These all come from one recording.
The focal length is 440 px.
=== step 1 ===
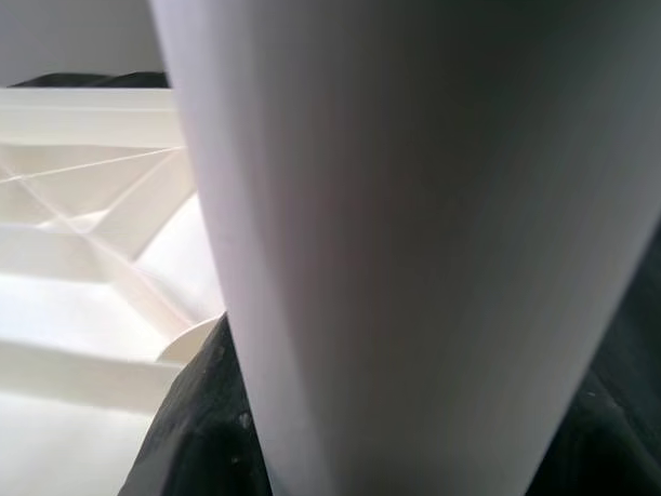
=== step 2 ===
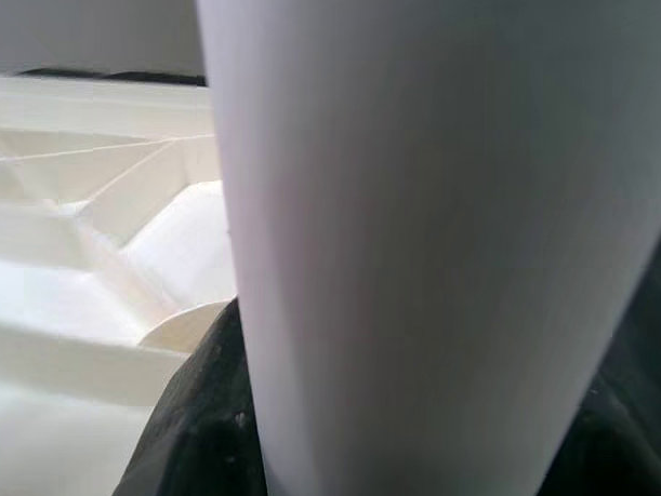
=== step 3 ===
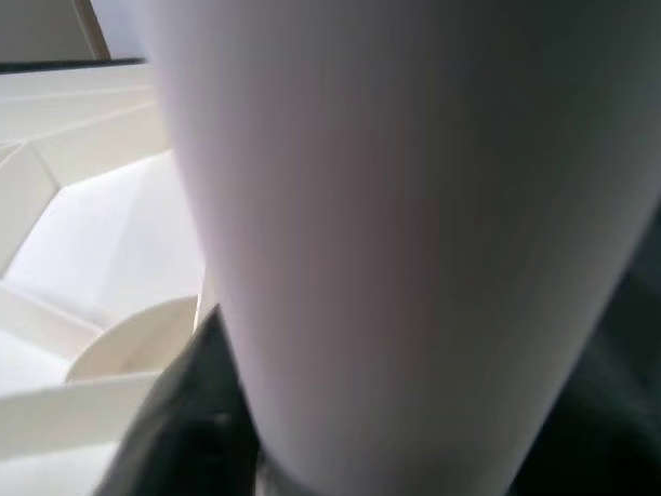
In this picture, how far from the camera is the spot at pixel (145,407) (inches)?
2.4 inches
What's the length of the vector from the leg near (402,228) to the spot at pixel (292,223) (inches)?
0.4 inches
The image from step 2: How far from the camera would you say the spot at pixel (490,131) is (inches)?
1.6 inches
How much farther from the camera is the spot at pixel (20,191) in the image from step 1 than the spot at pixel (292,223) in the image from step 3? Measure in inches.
7.4 inches
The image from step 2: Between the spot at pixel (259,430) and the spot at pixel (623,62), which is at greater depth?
the spot at pixel (259,430)
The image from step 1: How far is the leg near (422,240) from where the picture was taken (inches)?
1.9 inches
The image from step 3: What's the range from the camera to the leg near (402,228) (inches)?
1.7 inches
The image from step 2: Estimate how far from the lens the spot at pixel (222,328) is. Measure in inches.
2.7 inches
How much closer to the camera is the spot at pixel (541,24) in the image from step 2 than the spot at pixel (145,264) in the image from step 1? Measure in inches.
5.8 inches
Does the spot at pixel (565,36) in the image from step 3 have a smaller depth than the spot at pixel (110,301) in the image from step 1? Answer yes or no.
yes
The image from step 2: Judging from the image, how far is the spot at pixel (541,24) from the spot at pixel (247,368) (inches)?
2.1 inches
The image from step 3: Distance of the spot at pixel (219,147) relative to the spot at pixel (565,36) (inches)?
1.3 inches
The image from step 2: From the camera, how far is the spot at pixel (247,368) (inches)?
2.5 inches
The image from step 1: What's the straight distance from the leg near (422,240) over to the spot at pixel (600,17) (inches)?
1.0 inches
